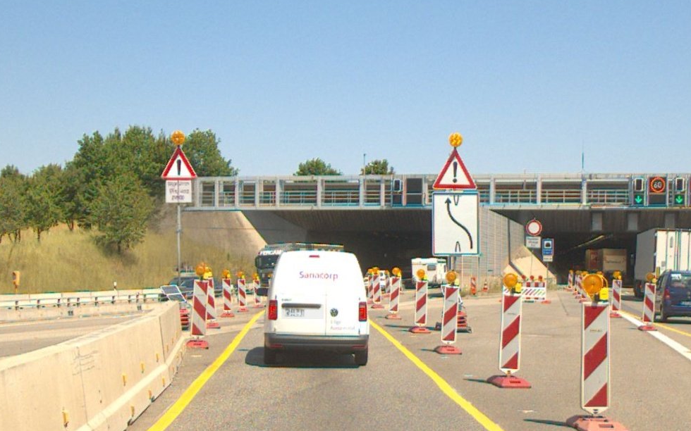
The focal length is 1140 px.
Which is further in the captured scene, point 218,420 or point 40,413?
point 218,420

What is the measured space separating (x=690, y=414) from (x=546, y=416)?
179 cm

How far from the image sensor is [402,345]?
78.0 feet

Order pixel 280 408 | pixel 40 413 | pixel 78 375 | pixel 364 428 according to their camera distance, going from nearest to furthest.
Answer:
pixel 40 413 → pixel 78 375 → pixel 364 428 → pixel 280 408

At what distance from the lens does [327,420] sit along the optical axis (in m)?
12.0

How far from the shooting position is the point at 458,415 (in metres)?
12.7

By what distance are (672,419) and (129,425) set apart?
5.90m

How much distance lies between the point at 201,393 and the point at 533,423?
448 cm

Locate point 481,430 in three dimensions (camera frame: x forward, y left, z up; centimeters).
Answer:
(1132, -136, -206)

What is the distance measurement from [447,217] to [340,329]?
12.6m

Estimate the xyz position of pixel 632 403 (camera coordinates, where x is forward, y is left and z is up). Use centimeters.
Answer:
(1407, -357, -223)

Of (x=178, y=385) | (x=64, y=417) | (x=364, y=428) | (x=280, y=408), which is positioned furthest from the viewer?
(x=178, y=385)

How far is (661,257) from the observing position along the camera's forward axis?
63249 millimetres

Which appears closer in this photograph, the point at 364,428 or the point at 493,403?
the point at 364,428

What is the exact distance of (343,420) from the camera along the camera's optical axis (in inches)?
473

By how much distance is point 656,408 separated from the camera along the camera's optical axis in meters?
13.5

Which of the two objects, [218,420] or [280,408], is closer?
[218,420]

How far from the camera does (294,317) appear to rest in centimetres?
1782

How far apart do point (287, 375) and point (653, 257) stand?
4933 centimetres

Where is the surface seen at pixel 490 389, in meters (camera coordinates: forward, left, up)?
(15.77, -2.02, -2.31)

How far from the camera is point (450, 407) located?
13.2m

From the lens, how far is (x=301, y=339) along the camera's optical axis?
1772cm

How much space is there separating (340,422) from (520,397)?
3649 millimetres
